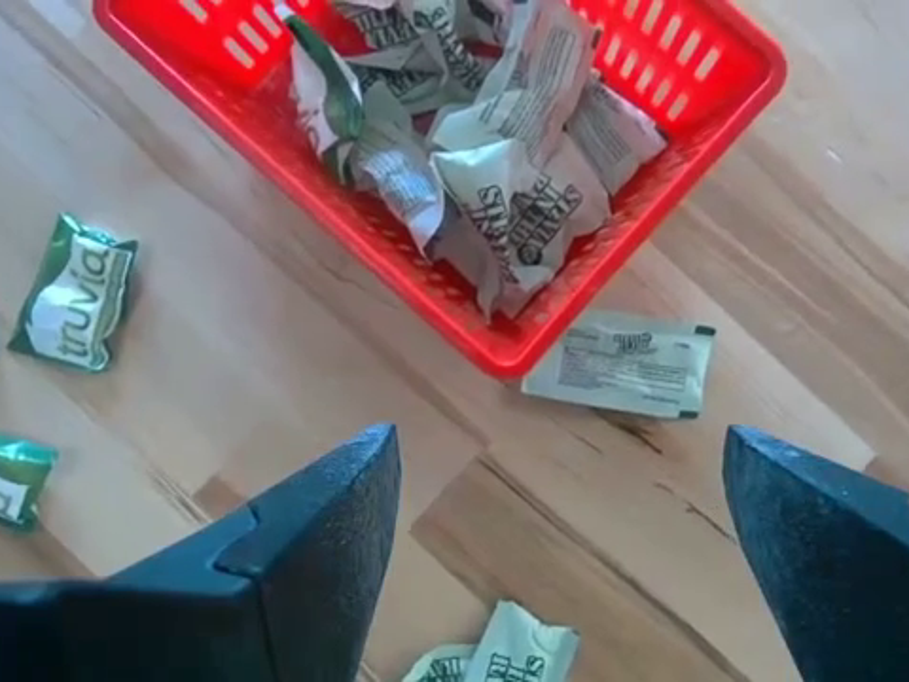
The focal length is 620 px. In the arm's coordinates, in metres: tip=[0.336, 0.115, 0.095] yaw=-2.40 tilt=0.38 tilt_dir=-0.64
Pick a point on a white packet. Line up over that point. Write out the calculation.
White packet: pixel (625, 362)
Where the gripper would land: (564, 403)
Offset right in the image ~ 0.021 m
Offset up in the image ~ 0.013 m
Image right, in the arm's axes = (cos(yaw), sin(yaw)) = (cos(-2.40), sin(-2.40)) = (-0.737, -0.675)
Image up, in the arm's axes = (-sin(yaw), cos(yaw)) = (0.675, -0.737)
Move = offset right * image right + offset up * image up = 0.021 * (-0.737, -0.675) + 0.013 * (0.675, -0.737) = (-0.007, -0.024) m
New position = tip + move = (0.336, 0.115) + (-0.007, -0.024) = (0.329, 0.091) m
Distance to move = sqrt((-0.007)**2 + (-0.024)**2) = 0.025 m
Already lined up (within 0.02 m)? 0.025 >= 0.02, so no
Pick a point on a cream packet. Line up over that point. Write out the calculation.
Cream packet: pixel (525, 652)
Where the gripper would land: (564, 403)
Offset right in the image ~ -0.013 m
Offset up in the image ~ -0.085 m
Image right, in the arm's axes = (cos(yaw), sin(yaw)) = (cos(-2.40), sin(-2.40)) = (-0.737, -0.675)
Image up, in the arm's axes = (-sin(yaw), cos(yaw)) = (0.675, -0.737)
Move = offset right * image right + offset up * image up = -0.013 * (-0.737, -0.675) + (-0.085) * (0.675, -0.737) = (-0.048, 0.071) m
New position = tip + move = (0.336, 0.115) + (-0.048, 0.071) = (0.288, 0.186) m
Distance to move = sqrt((-0.048)**2 + 0.071**2) = 0.086 m
Already lined up (within 0.02 m)? 0.086 >= 0.02, so no
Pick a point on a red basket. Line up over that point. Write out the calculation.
Red basket: pixel (688, 59)
Where the gripper would land: (564, 403)
Offset right in the image ~ 0.036 m
Offset up in the image ~ 0.101 m
Image right, in the arm's axes = (cos(yaw), sin(yaw)) = (cos(-2.40), sin(-2.40)) = (-0.737, -0.675)
Image up, in the arm's axes = (-sin(yaw), cos(yaw)) = (0.675, -0.737)
Move = offset right * image right + offset up * image up = 0.036 * (-0.737, -0.675) + 0.101 * (0.675, -0.737) = (0.042, -0.099) m
New position = tip + move = (0.336, 0.115) + (0.042, -0.099) = (0.378, 0.016) m
Distance to move = sqrt(0.042**2 + (-0.099)**2) = 0.108 m
Already lined up (within 0.02 m)? 0.108 >= 0.02, so no
